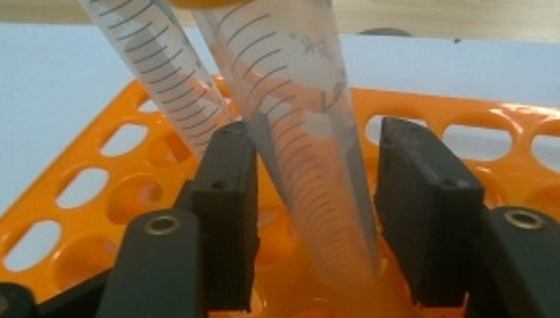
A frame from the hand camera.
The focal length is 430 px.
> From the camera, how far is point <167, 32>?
0.10 metres
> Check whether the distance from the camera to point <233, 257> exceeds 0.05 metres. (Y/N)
Y
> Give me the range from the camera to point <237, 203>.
0.07 metres
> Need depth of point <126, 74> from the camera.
0.28 metres
